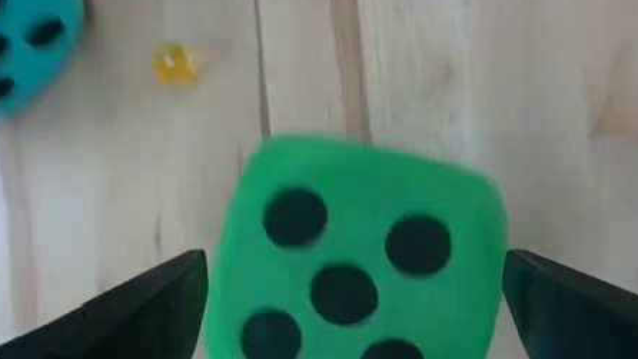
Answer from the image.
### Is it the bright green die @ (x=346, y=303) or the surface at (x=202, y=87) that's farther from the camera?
Looks like the surface at (x=202, y=87).

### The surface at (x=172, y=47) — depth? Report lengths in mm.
The camera is 198 mm from the surface at (x=172, y=47).

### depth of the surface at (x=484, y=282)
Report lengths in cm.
The camera is 11.4 cm from the surface at (x=484, y=282).

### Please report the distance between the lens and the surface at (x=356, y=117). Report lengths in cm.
Around 20.0 cm.

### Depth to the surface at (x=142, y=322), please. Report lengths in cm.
It's 7.5 cm away.

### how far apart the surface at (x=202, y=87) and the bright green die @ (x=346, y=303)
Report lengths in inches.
Approximately 5.2 in.

